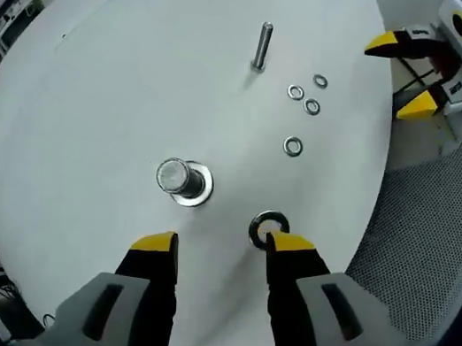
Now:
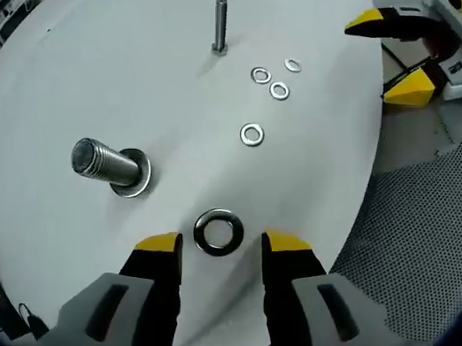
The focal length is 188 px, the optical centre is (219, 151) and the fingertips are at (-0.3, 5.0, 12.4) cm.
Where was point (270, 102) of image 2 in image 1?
[305, 116]
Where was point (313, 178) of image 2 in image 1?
[334, 183]
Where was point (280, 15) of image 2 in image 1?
[302, 30]
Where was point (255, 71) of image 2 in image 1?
[290, 88]
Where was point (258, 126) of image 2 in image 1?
[298, 138]
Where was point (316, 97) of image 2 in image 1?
[340, 110]
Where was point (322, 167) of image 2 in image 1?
[341, 173]
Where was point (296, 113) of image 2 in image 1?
[325, 125]
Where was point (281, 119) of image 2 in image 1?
[314, 131]
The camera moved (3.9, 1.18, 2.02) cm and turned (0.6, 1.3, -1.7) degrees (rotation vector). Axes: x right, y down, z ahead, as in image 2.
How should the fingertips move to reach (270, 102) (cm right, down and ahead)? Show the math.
In image 1: (305, 116)
Lens distortion: too large to triangulate
Depth by eye ≈ 15.5 cm
Right of the camera ≈ 4.4 cm
Down from the camera ≈ -4.3 cm
Offset = (right, down, depth) − fingertips = (4.4, -4.3, 15.5) − (-0.3, 5.0, 12.4) = (4.7, -9.3, 3.1) cm
Between the fingers? no
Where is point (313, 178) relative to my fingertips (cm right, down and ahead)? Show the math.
In image 1: (334, 183)
Lens distortion: too large to triangulate
Depth by eye ≈ 13.9 cm
Right of the camera ≈ 7.7 cm
Down from the camera ≈ 2.2 cm
Offset = (right, down, depth) − fingertips = (7.7, 2.2, 13.9) − (-0.3, 5.0, 12.4) = (8.0, -2.8, 1.5) cm
Between the fingers? no
